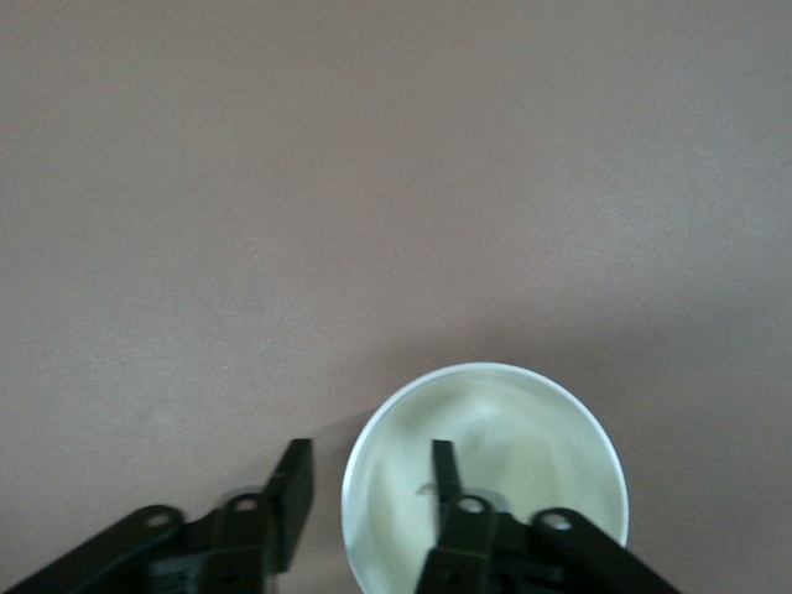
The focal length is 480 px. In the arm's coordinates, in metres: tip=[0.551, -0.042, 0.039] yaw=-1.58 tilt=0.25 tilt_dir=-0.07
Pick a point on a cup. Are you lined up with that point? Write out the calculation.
Cup: pixel (535, 452)
Spot straight below the gripper: (370, 482)
Offset right in the image ≈ 0.060 m
Offset up in the image ≈ 0.008 m
Image right, in the arm's axes = (cos(yaw), sin(yaw)) = (cos(-1.58), sin(-1.58)) = (-0.009, -1.000)
Image up, in the arm's axes = (-sin(yaw), cos(yaw)) = (1.000, -0.009)
Move = offset right * image right + offset up * image up = 0.060 * (-0.009, -1.000) + 0.008 * (1.000, -0.009) = (0.007, -0.060) m
New position = tip + move = (0.551, -0.042) + (0.007, -0.060) = (0.558, -0.102) m
Distance to move = sqrt(0.007^2 + (-0.060)^2) = 0.060 m
Lined up (within 0.02 m)? 0.060 >= 0.02, so no
